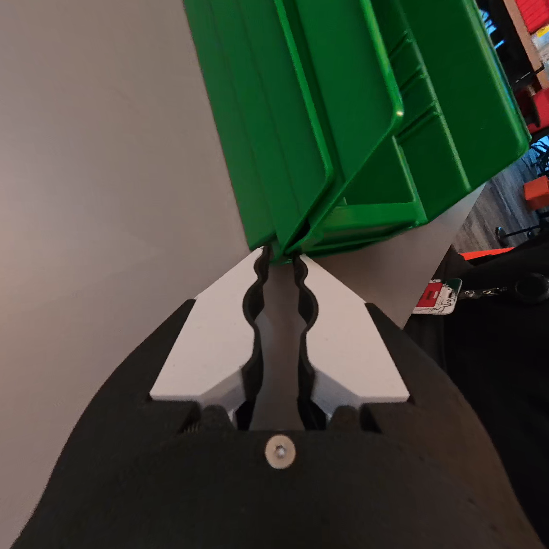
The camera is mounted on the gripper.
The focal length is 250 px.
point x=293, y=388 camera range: 7 in
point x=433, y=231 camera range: 14 in
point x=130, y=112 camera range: 6 in
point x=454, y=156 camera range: 6 in
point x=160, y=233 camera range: 6 in
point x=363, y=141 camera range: 3 in
